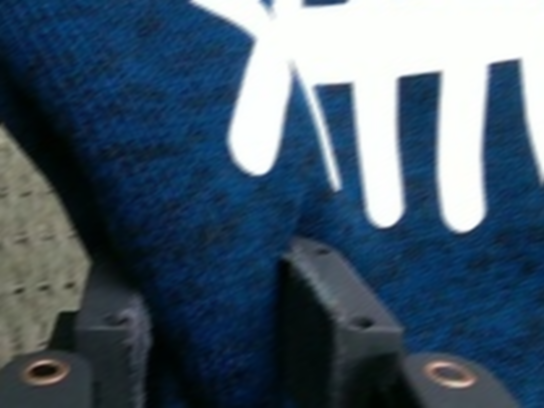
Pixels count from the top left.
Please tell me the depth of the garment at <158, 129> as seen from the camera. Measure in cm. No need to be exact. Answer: In camera coordinates, the garment at <158, 129> has a depth of 8 cm.
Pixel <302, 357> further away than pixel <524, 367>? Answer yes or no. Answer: No.
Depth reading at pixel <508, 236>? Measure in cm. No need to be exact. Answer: From the lens, pixel <508, 236> is about 15 cm away.
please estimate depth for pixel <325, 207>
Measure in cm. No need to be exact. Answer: As far as I can tell, pixel <325, 207> is 11 cm from the camera.
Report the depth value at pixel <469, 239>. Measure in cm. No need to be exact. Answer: The scene depth at pixel <469, 239> is 14 cm.
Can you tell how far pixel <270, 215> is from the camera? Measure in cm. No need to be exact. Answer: Pixel <270, 215> appears at a camera distance of 9 cm.
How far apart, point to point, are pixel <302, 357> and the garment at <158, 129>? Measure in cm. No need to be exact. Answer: The Euclidean distance from pixel <302, 357> to the garment at <158, 129> measures 4 cm.
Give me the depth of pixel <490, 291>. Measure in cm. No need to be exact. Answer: The z-distance from the camera to pixel <490, 291> is 14 cm.
